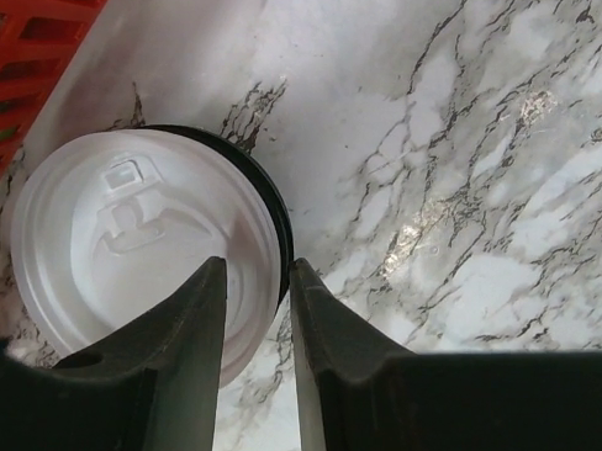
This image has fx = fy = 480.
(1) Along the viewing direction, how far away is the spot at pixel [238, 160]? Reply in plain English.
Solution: Depth: 18.3 cm.
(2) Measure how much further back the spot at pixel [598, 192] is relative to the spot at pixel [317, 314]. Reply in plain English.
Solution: 9.1 cm, approximately.
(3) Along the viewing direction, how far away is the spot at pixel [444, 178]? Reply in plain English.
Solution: Estimated at 18.8 cm.
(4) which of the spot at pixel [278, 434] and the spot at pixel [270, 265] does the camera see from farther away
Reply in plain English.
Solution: the spot at pixel [278, 434]
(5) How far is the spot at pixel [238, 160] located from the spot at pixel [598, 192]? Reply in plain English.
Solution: It's about 13.7 cm.
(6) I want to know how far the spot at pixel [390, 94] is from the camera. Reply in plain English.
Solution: That's 17.9 cm.
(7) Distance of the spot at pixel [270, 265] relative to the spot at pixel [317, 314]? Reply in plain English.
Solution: Around 6.8 cm, point to point.
